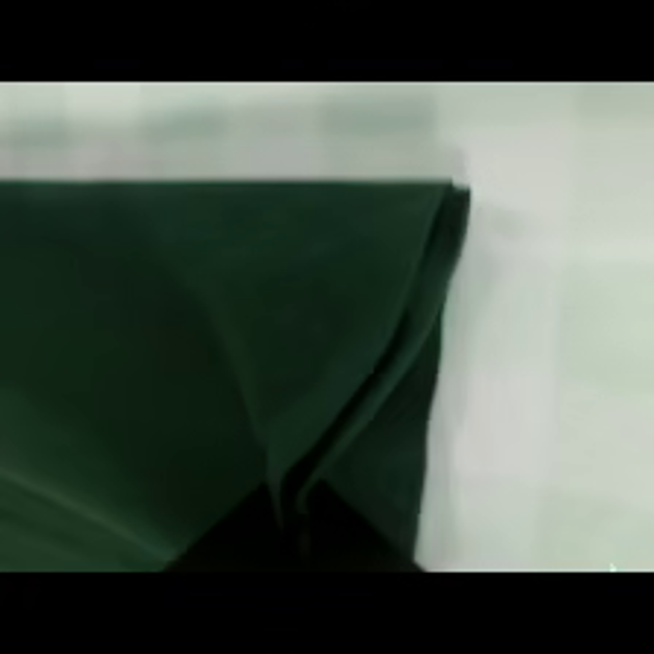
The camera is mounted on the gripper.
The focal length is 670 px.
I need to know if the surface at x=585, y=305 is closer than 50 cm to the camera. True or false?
true
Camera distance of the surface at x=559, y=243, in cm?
20.1 cm
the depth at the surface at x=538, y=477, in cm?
23.1 cm
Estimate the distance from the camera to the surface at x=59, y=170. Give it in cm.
29.2 cm
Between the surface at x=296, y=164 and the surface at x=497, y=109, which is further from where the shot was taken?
the surface at x=296, y=164
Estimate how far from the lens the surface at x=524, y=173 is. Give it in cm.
19.9 cm
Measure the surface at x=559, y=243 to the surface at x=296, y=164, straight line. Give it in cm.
9.2 cm
